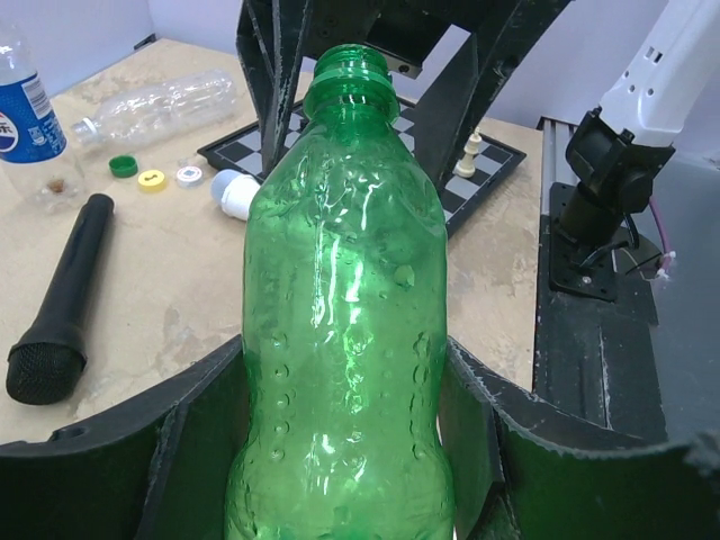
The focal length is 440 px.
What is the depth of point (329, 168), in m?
0.116
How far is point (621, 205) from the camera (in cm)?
44.7
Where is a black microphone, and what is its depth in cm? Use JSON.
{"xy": [48, 359], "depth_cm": 31.5}
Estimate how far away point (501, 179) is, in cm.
57.4
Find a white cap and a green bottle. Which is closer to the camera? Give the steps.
White cap: at (233, 188), depth ≈ 46.3 cm
Green bottle: at (341, 460), depth ≈ 9.6 cm
Comparison: 9.6 < 46.3
Closer to the camera: green bottle
